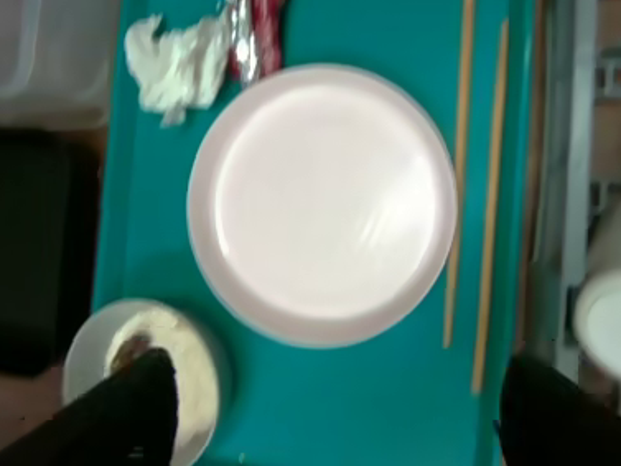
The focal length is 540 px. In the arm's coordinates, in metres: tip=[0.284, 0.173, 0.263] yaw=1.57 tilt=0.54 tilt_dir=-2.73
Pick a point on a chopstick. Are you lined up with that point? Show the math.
Chopstick: at (503, 38)
Spot straight below the gripper: (431, 265)
Offset right in the picture ≈ 0.047 m
Offset up in the picture ≈ 0.148 m
Picture right, in the arm's axes = (cos(yaw), sin(yaw)) = (cos(1.57), sin(1.57)) = (0.001, 1.000)
Picture up, in the arm's axes = (-sin(yaw), cos(yaw)) = (-1.000, 0.001)
Move = offset right × picture right + offset up × picture up = 0.047 × (0.001, 1.000) + 0.148 × (-1.000, 0.001) = (-0.148, 0.047) m
Goal = tip + move = (0.284, 0.173) + (-0.148, 0.047) = (0.136, 0.220) m
Distance to move = √((-0.148)² + 0.047²) = 0.155 m
Lined up (within 0.02 m)? 0.155 ≥ 0.02, so no
